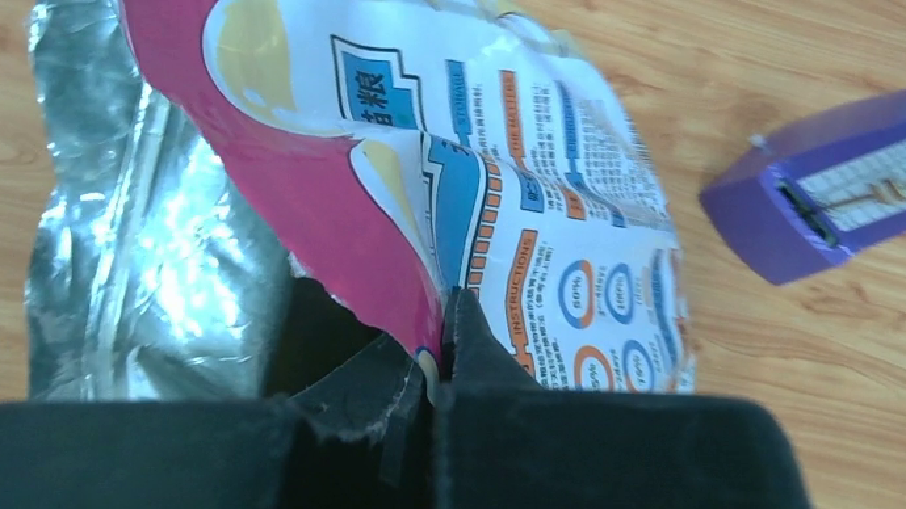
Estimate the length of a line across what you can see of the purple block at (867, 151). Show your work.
True size ≈ 8.8 cm
Endpoints: (848, 104), (901, 231)
Size in the image = √((901 - 848)² + (231 - 104)²) = 138 px
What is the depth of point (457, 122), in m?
0.174
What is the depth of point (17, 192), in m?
0.391
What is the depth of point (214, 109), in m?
0.123
